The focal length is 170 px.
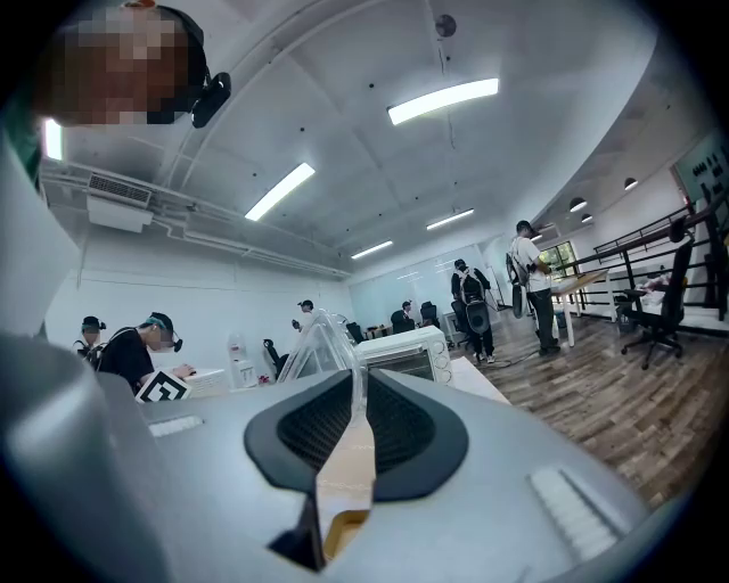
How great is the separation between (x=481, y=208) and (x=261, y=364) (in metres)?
6.53

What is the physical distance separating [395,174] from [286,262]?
9.966 ft

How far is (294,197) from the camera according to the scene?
3087 mm

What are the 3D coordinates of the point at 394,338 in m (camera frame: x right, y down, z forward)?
(0.156, 0.253, 0.794)

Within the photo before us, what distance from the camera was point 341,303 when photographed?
5596 millimetres

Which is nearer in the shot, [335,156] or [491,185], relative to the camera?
[335,156]

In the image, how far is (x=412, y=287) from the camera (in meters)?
4.96

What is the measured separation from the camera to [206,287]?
2390mm

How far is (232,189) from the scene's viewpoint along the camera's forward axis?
2316mm

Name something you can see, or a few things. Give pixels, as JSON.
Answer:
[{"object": "clear lid", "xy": [317, 342]}]

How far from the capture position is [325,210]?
375.7 cm

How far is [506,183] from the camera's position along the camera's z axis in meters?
3.04

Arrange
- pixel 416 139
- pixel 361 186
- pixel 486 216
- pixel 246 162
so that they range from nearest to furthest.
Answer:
pixel 246 162 < pixel 416 139 < pixel 361 186 < pixel 486 216

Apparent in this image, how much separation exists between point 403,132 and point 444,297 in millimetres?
3984

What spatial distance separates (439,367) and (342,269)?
5.30 meters

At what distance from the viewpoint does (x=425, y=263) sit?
4825 millimetres

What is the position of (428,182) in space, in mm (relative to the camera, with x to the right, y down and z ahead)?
(1555, -2397, 3510)

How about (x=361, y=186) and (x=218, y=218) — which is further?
(x=361, y=186)
